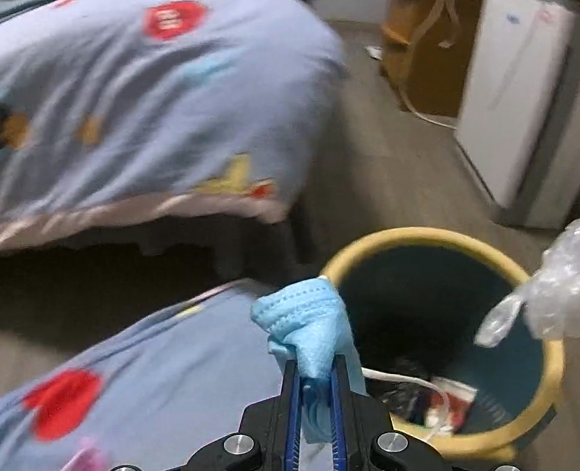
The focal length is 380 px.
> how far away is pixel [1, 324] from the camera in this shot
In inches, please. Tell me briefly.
Estimated at 24.4 inches.
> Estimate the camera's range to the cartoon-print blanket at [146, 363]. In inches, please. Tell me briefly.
Depth: 12.7 inches.
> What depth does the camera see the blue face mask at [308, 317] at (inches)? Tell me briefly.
Approximately 4.8 inches.
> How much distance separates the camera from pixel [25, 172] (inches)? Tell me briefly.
Its depth is about 17.7 inches.
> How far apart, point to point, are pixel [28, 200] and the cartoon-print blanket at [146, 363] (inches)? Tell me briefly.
Approximately 13.4 inches.
